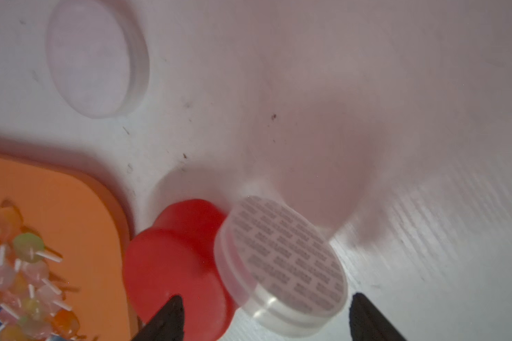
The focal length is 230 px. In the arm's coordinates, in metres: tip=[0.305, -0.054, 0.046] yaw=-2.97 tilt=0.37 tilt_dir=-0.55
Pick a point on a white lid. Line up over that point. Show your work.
White lid: pixel (95, 45)
Where the gripper would land: (289, 258)
Error right in the image ≈ -0.100 m
Error up in the image ≈ 0.104 m
Image right, in the arm's axes = (cos(yaw), sin(yaw)) = (cos(-2.97), sin(-2.97)) = (-0.985, -0.171)
Image up, in the arm's axes = (-sin(yaw), cos(yaw)) = (0.171, -0.985)
Move = error right · image right + error up · image up = -0.100 · (-0.985, -0.171) + 0.104 · (0.171, -0.985) = (0.116, -0.085) m
Target = tip + move = (0.305, -0.054) + (0.116, -0.085) = (0.421, -0.139) m
Distance to move = √(0.116² + (-0.085)²) = 0.144 m
Lined up before moving (within 0.02 m)? 0.144 ≥ 0.02, so no
